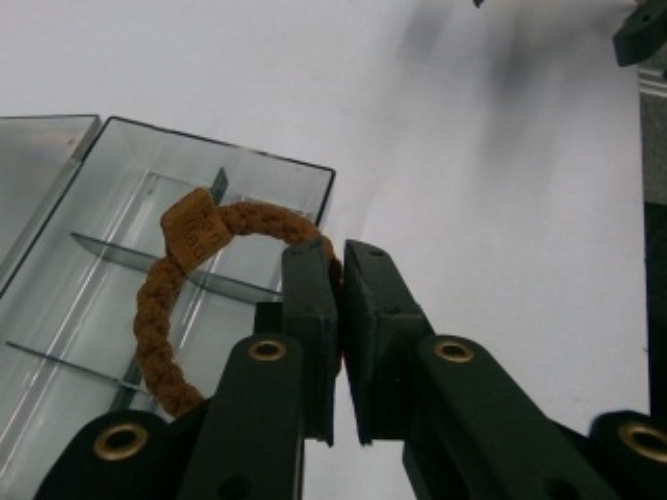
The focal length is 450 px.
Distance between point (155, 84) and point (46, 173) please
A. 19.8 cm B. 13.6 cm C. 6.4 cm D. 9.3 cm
D
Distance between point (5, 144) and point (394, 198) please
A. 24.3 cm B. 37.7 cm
A
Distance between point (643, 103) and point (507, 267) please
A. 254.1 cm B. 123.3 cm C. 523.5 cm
B
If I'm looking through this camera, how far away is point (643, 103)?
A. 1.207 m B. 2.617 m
A
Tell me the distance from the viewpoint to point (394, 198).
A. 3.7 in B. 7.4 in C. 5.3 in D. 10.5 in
D
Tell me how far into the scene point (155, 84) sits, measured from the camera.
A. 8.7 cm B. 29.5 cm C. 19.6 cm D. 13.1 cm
B
